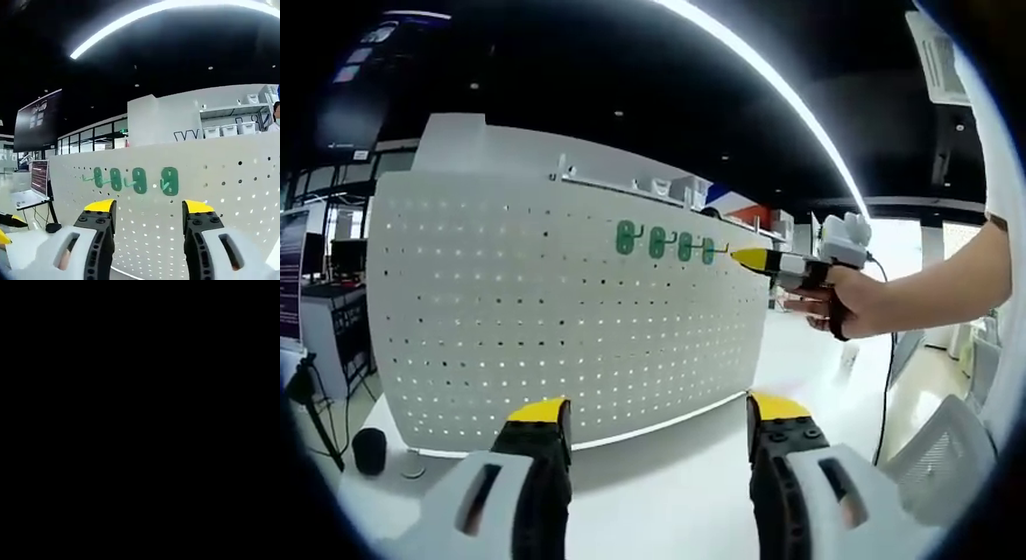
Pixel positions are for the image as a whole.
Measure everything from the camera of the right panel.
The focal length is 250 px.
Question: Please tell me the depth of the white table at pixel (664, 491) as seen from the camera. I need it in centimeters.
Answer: The white table at pixel (664, 491) sits about 23.7 cm away.

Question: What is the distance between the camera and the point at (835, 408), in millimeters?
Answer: Estimated at 412 mm.

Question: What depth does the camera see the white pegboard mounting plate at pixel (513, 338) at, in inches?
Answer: 9.7 in, roughly.

